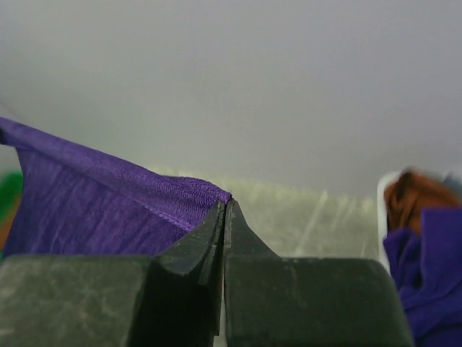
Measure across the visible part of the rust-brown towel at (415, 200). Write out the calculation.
True span ≈ 10.3 cm
Endpoints: (387, 220), (440, 183)
Apparent span = √((440 − 387)² + (220 − 183)²) = 65 px
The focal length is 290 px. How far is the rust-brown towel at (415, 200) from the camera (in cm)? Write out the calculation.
Distance from the camera = focal length × true span ÷ apparent span = 290 × 10.3 ÷ 65 = 46.0 cm
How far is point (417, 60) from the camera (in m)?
0.365
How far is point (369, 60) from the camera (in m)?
0.383
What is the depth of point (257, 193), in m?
0.686
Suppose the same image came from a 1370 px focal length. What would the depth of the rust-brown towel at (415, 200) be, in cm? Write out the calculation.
Distance from the camera = focal length × true span ÷ apparent span = 1370 × 10.3 ÷ 65 = 217.1 cm
